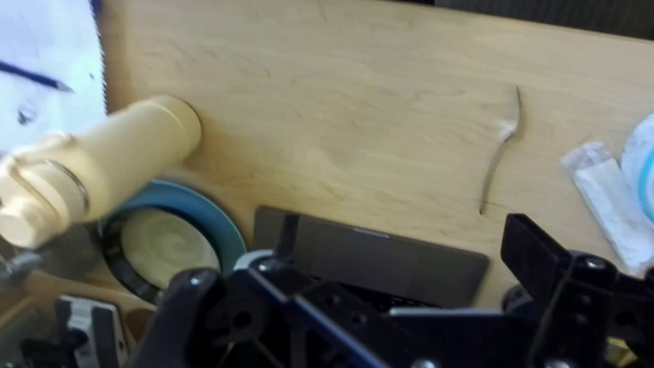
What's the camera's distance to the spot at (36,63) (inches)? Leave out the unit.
19.7

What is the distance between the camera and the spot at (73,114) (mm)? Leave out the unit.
525

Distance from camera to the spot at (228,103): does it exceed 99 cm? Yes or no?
No

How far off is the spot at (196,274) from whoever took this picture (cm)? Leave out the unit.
10.6

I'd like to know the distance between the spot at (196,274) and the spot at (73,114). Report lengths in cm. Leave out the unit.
54.3

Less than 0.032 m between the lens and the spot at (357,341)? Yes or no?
No

